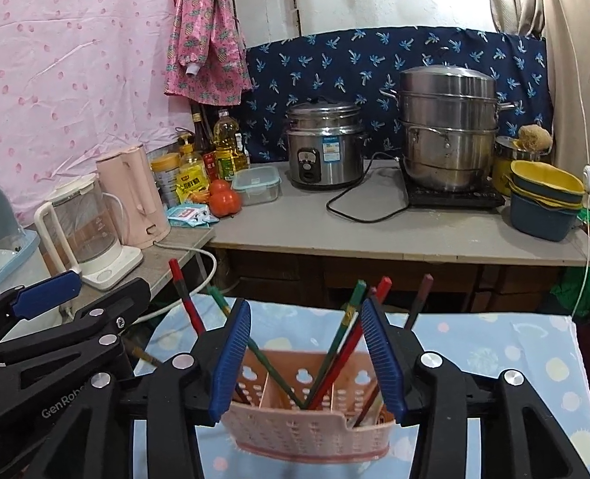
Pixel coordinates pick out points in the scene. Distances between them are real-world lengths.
the spot at 131,268 to the spot at 502,158 straight line	1.041 meters.
the spot at 290,204 range from camera	0.824 meters.
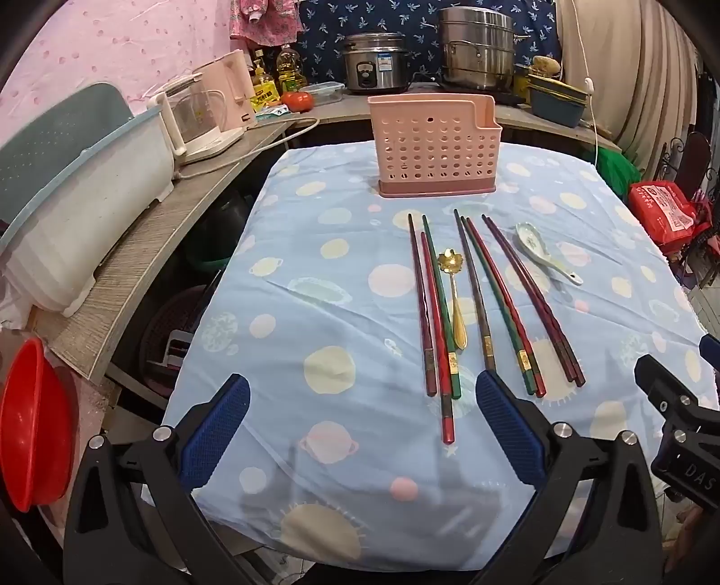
the spot at 335,480 to the spot at 354,314 straight line	0.151 meters.
the spot at 354,314 range from camera	0.262 meters.
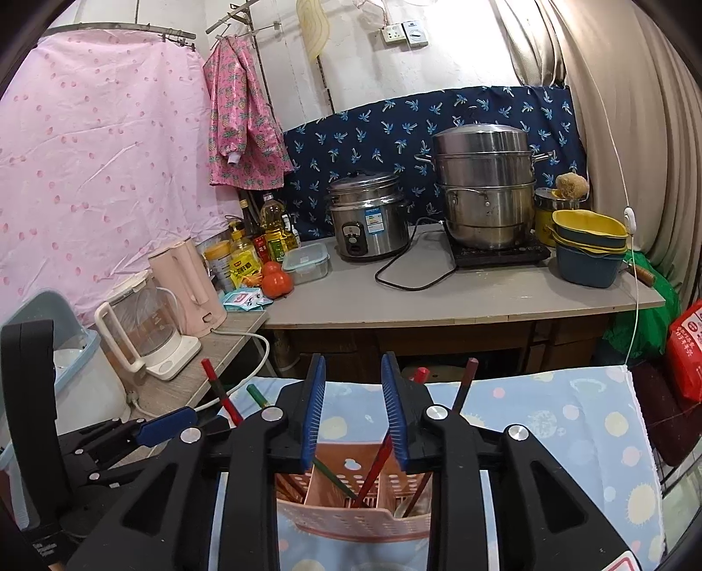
the spot at 414,349 to the spot at 546,487 straight line	0.674 meters.
the spot at 508,276 range from camera	0.600 meters.
